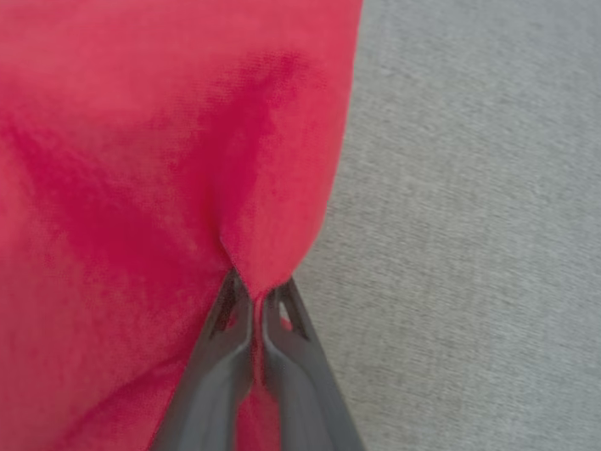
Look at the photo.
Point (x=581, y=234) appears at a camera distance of 0.178 meters.
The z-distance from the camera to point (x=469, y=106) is 0.173 meters.
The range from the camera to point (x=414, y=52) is 0.170 meters.
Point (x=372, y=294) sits 0.145 meters from the camera.
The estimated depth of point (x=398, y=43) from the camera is 0.169 meters.
